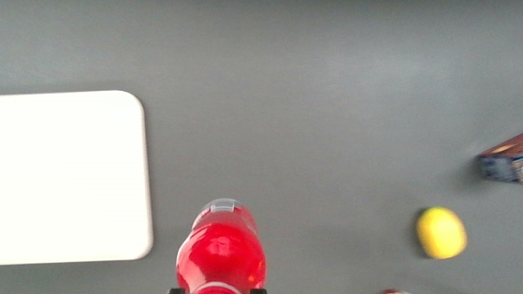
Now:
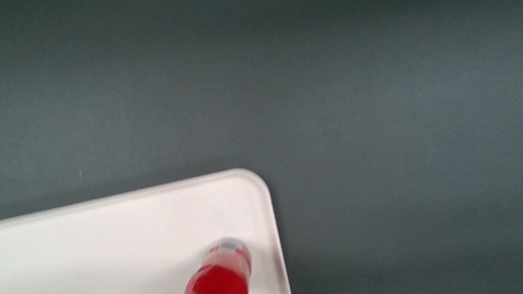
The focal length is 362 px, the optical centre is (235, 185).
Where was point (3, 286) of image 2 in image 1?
out of view
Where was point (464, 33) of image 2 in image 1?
[256, 28]
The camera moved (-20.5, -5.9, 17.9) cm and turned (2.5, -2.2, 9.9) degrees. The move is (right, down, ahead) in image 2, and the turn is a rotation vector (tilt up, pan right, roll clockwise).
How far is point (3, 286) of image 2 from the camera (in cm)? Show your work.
Match in image 1: out of view, so can't triangulate
Estimated depth ≈ 36.5 cm
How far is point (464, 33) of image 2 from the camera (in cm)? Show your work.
Match in image 1: (256, 28)
Lens distortion: small
Corrected for the turn = (256, 28) rotated by (-2.5, 2.2, -9.9) degrees = (244, 44)
Shift in x = 244 - 464 = -220 px
Pixels from centre = 244 - 235 = 9 px
Depth = (focal length * move right - pixels from centre * move ahead) / shift = (362 * (-20.5) - 9 * 17.9) / (-220) = (-7421 - 161.1) / (-220) = -7582.1 / (-220) = 34.5 cm
